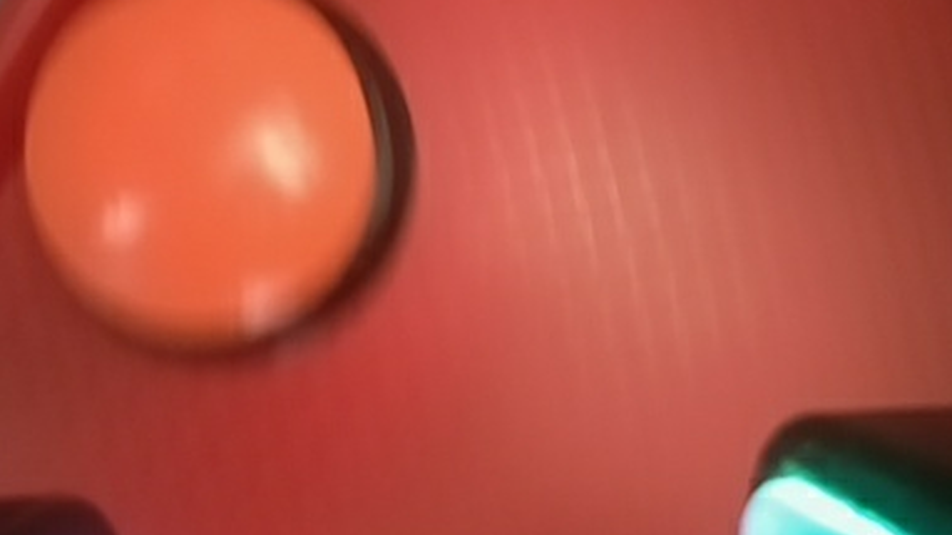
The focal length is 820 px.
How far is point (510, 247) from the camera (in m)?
0.196
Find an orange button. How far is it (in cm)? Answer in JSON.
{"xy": [200, 128], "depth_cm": 16.2}
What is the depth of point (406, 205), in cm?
19.5
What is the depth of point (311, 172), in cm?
16.2
